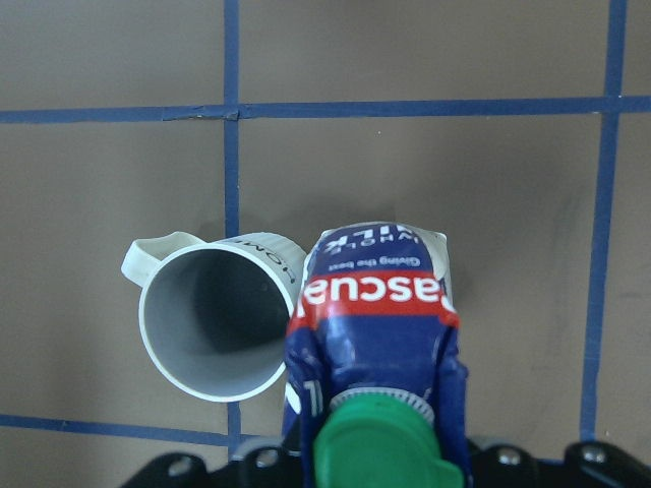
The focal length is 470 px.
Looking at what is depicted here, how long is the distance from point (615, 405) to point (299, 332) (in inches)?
10.92

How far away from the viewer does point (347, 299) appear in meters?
0.13

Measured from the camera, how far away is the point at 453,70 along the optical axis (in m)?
0.30

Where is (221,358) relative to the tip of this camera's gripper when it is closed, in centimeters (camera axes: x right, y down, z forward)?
(-7.8, 1.2, 12.8)

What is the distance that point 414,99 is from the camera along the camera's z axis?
30.3cm

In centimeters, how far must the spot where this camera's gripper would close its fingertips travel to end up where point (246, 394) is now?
10.1

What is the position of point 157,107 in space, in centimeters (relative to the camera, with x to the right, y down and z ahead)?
(-12.1, -9.3, 32.7)

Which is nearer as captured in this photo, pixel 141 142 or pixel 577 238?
pixel 577 238

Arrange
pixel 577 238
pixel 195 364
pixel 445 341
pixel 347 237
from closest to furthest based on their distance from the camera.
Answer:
pixel 445 341, pixel 347 237, pixel 195 364, pixel 577 238

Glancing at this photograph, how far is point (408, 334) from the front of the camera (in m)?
0.12

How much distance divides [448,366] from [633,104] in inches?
9.92

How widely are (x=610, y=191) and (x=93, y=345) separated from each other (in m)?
0.38

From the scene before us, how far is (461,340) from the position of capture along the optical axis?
31.7cm

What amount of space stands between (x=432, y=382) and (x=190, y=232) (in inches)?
9.83

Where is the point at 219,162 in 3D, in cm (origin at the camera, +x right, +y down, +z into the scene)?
(-7.8, -5.5, 32.6)

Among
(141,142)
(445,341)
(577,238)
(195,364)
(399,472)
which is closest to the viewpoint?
(399,472)

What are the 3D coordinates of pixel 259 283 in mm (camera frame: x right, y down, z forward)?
(-50, 30, 328)

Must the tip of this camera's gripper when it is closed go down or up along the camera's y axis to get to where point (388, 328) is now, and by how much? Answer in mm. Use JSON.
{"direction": "up", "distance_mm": 36}

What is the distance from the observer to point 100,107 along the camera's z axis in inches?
13.10

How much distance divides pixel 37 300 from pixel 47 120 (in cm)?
13.5

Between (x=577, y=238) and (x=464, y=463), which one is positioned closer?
(x=464, y=463)

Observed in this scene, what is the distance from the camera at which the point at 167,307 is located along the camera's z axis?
26.3 centimetres

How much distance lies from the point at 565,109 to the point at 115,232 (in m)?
0.32

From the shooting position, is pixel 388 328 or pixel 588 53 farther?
pixel 588 53

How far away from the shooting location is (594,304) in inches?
11.92

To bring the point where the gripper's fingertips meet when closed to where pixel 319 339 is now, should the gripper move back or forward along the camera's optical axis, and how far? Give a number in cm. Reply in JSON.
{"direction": "back", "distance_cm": 2.9}

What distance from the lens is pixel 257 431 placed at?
345 millimetres
